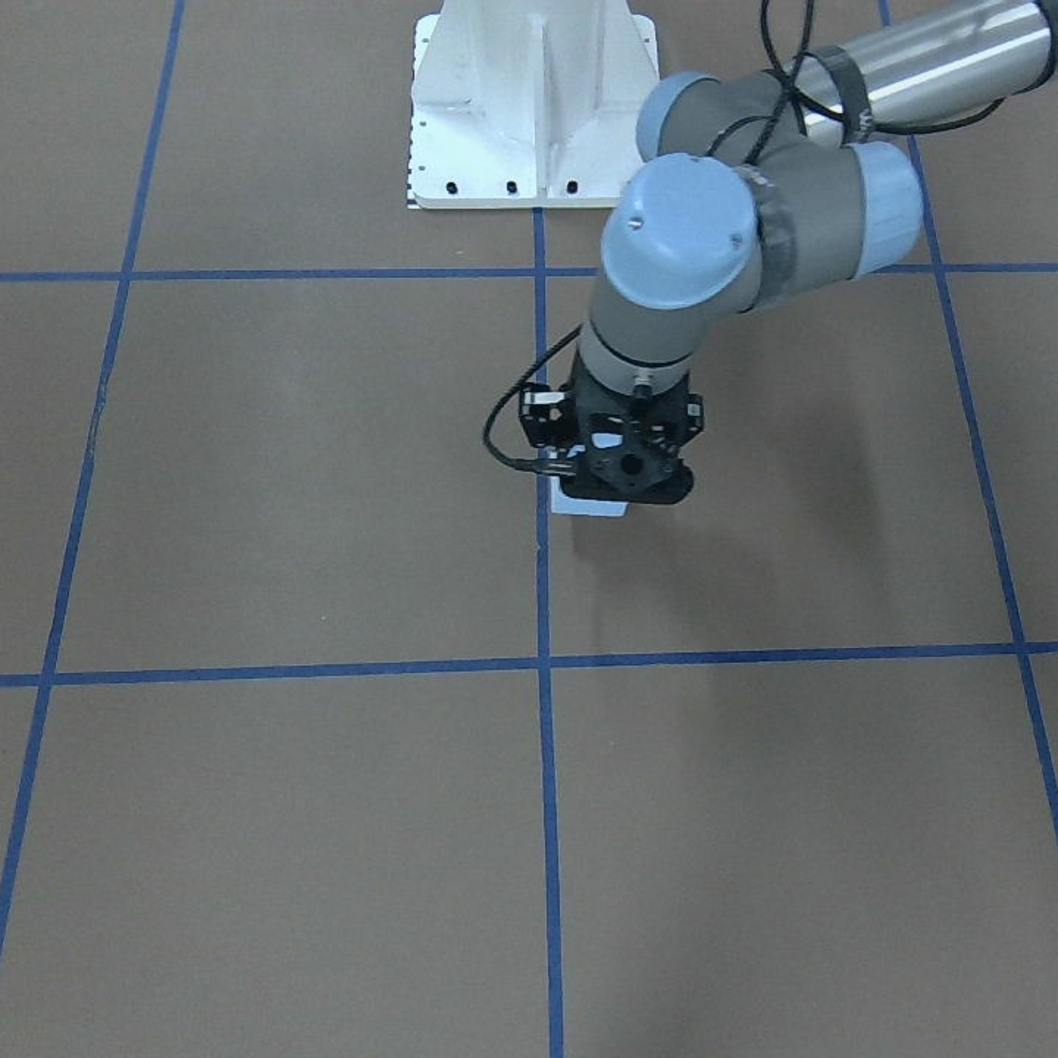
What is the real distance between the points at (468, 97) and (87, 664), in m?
0.661
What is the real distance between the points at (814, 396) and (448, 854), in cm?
52.4
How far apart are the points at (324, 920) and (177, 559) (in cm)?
32.5
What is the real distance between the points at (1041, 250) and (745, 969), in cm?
75.6
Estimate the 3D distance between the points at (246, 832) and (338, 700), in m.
0.118
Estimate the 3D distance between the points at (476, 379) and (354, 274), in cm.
16.7
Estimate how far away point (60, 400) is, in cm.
91.7
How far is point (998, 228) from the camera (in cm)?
105.7
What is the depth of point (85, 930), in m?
0.736
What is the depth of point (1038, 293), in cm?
101.7
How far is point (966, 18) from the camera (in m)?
0.704
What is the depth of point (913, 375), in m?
0.970
